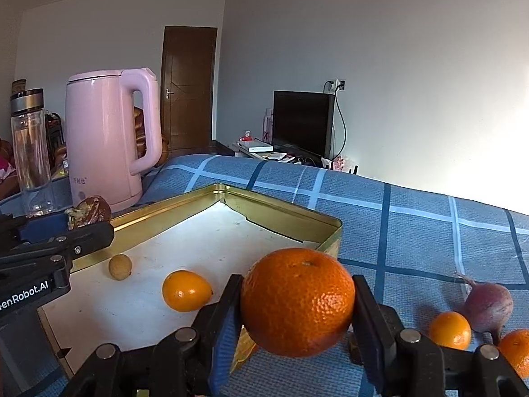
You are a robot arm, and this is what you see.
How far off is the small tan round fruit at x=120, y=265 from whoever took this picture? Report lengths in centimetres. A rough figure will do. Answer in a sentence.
The small tan round fruit at x=120, y=265 sits 23 centimetres from the camera.
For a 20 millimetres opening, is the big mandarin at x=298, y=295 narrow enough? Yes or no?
no
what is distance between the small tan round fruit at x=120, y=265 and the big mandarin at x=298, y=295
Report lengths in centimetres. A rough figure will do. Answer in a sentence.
Taking depth into account, the small tan round fruit at x=120, y=265 and the big mandarin at x=298, y=295 are 22 centimetres apart.
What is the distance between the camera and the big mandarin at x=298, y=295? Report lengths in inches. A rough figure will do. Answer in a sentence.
The big mandarin at x=298, y=295 lies at roughly 4 inches from the camera.
